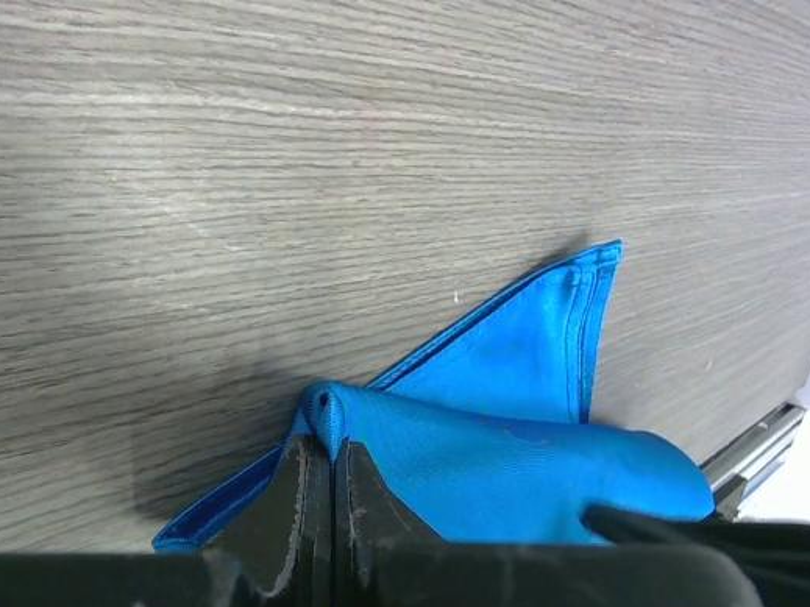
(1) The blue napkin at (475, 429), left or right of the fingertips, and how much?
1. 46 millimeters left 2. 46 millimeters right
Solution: 2
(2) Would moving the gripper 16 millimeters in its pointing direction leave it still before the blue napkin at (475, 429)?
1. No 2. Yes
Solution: 2
